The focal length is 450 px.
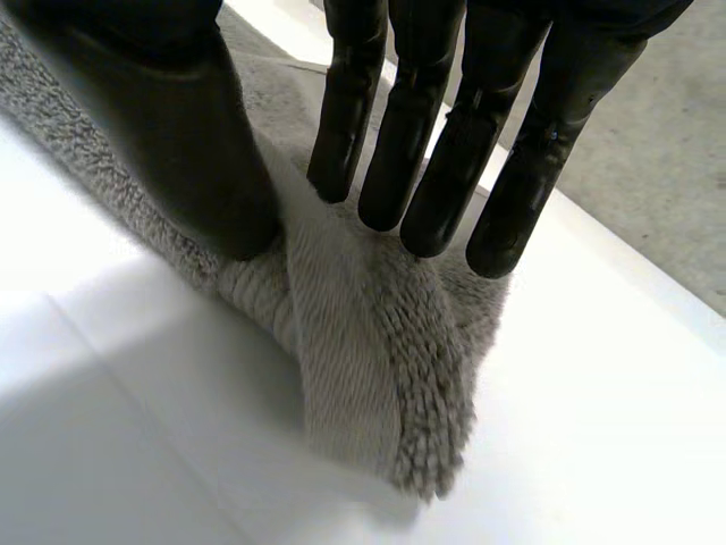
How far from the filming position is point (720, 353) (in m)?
0.373

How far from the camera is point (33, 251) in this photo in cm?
11.3

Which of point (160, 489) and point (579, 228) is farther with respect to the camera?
point (579, 228)

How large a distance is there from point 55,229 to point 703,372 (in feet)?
1.252

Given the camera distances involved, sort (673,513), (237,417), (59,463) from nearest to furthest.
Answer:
(59,463) < (237,417) < (673,513)

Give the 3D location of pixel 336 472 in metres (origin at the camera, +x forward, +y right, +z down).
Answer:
(0.109, -0.006, 0.050)

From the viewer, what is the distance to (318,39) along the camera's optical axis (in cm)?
50.7

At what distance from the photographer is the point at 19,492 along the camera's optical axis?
0.255 feet

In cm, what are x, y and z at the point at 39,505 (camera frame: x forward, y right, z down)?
(7.8, -5.6, 4.2)

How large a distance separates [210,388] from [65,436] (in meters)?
0.031

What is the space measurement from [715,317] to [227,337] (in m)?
0.540

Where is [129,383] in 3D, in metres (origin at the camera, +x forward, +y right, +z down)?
(0.101, -0.052, 0.026)

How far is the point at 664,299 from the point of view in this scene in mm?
418

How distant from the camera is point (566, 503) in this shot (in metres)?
0.146

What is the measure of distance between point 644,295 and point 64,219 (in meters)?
0.429

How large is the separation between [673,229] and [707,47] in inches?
7.26

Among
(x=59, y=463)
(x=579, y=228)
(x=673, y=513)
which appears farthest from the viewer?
(x=579, y=228)

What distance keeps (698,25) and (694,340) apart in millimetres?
314

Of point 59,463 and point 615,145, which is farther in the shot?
point 615,145

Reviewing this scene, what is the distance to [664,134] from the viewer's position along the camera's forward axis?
0.475m

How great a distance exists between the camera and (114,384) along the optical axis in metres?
0.099

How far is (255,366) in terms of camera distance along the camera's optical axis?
119 mm

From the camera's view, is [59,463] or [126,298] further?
[126,298]
